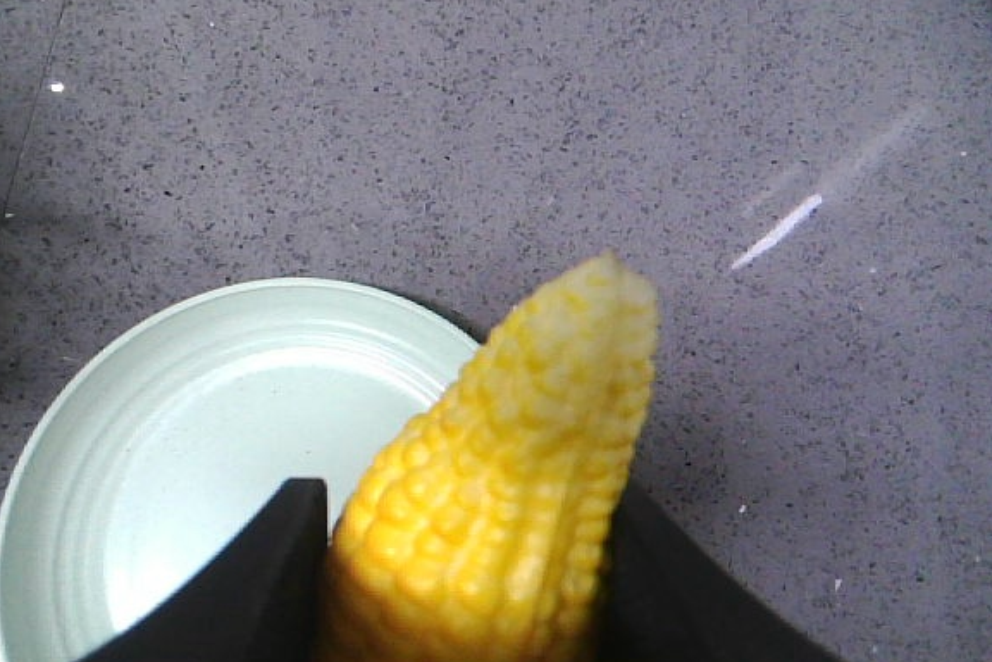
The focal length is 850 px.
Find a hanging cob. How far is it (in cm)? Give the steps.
Position in the image: (489, 478)
Endpoints: (356, 492), (607, 542)
Size in pixels = √((607 - 356)² + (542 - 492)²) = 256 px
True size ≈ 3.1 cm
Depth = focal length · true size / size in pixels = 850 · 3.1 / 256 = 10.3 cm
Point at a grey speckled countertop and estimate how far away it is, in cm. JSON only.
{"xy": [431, 114], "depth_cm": 37.8}
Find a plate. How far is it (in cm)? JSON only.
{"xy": [173, 461], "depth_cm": 32.1}
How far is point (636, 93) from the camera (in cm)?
39.2
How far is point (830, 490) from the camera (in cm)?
35.6
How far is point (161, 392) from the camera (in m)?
0.321
